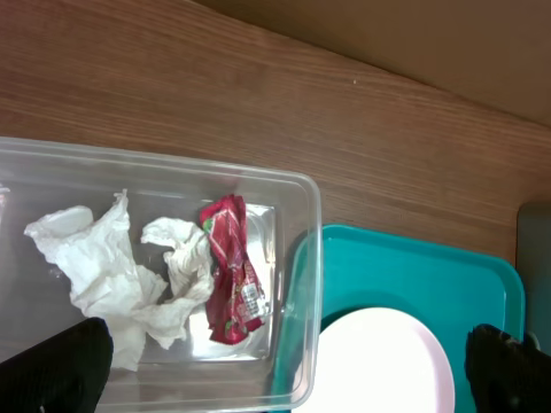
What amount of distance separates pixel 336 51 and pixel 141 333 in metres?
0.382

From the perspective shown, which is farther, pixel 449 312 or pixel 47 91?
pixel 449 312

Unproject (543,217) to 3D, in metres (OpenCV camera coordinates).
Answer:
(0.340, 0.014, 0.455)

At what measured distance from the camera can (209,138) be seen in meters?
0.409

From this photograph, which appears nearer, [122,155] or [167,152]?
[122,155]

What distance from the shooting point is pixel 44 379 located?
0.072 m

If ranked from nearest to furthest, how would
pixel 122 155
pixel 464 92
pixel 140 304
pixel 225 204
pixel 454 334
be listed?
pixel 122 155 → pixel 140 304 → pixel 225 204 → pixel 454 334 → pixel 464 92

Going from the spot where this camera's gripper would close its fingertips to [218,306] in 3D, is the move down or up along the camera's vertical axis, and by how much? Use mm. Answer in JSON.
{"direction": "down", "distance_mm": 59}

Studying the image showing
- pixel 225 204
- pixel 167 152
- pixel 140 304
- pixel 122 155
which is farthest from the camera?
pixel 167 152

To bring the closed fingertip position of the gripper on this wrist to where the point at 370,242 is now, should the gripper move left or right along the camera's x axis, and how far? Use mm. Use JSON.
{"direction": "right", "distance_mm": 106}

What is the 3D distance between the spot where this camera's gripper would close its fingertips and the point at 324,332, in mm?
315

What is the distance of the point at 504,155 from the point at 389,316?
0.288 meters

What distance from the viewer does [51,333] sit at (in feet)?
1.123

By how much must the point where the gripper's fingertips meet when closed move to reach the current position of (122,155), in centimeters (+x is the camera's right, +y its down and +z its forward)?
(-12.0, -7.3, 19.5)

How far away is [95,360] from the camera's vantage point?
9.0 centimetres

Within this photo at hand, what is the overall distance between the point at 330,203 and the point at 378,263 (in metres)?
0.089

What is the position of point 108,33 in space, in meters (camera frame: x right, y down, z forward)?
(-0.177, -0.183, 0.400)

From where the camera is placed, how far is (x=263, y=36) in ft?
1.450

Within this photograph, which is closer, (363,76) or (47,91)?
(47,91)

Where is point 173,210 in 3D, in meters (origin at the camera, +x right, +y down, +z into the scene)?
(-0.100, 0.004, 0.372)

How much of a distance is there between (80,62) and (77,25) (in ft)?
0.135

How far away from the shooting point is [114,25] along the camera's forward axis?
0.403 metres

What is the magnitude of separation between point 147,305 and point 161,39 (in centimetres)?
28.3

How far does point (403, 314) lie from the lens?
0.408 metres

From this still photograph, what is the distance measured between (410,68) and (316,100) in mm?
130

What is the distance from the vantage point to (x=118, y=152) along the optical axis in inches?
11.39

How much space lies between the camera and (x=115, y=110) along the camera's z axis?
1.278ft
